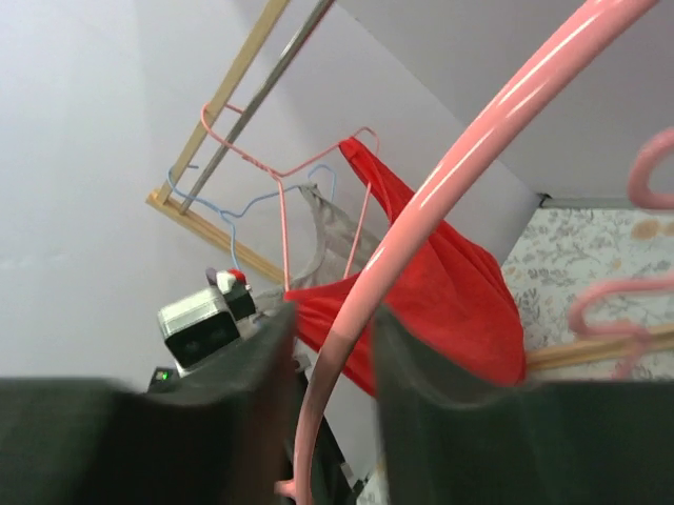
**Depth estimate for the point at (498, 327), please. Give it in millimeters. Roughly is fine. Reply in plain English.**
I'd estimate 554 millimetres.

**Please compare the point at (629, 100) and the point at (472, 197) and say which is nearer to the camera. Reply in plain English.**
Should be the point at (629, 100).

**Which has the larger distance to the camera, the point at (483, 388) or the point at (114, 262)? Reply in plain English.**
The point at (114, 262) is further away.

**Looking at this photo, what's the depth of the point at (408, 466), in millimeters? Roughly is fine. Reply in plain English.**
I'd estimate 62 millimetres.

